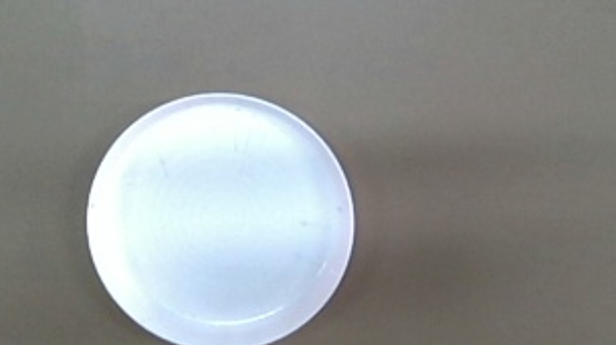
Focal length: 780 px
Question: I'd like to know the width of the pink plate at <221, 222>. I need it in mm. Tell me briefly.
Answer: Maybe 185 mm.

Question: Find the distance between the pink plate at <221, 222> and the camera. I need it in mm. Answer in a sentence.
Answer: Its depth is about 561 mm.

